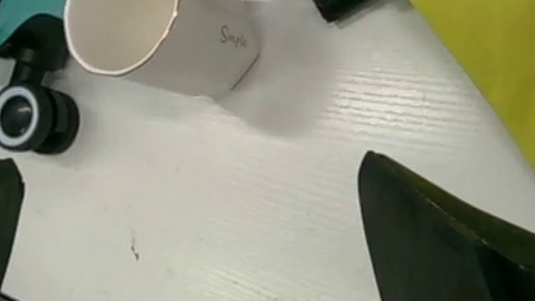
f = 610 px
Would shifting the gripper to the left, as the camera sees it, shrink its sideways misalignment with the suitcase wheel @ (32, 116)?
yes
From the wrist camera's view, on which side of the gripper, right or left, could another object sit while sharing the suitcase wheel's side?
left
